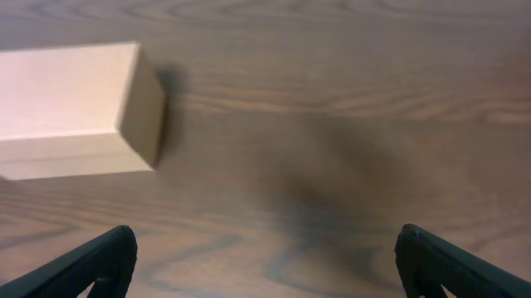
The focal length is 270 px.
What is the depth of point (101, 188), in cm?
34.5
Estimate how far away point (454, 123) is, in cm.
37.7
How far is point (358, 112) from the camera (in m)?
0.392
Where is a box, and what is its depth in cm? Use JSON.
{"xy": [81, 98], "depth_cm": 28.6}
